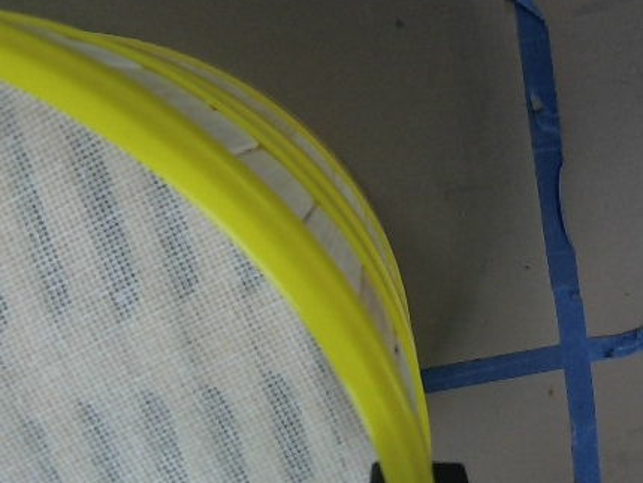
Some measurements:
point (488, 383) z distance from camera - 0.252 m.
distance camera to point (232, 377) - 0.148 m.
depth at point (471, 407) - 0.254 m.
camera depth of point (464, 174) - 0.234 m.
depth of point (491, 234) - 0.238 m.
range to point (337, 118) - 0.231 m.
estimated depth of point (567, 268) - 0.240 m.
